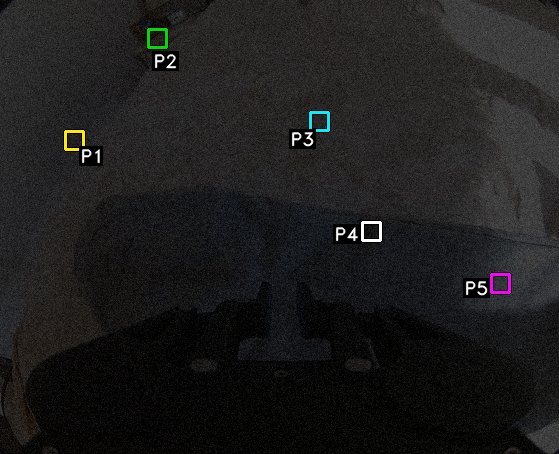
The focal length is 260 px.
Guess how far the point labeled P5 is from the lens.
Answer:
0.160 metres
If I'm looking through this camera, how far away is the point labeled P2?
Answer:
1.044 metres
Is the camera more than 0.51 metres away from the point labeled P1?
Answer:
yep
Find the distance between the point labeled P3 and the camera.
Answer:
0.278 metres
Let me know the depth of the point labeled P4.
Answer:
0.209 metres
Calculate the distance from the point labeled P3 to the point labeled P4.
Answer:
0.148 metres
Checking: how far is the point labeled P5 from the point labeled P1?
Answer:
1.489 metres
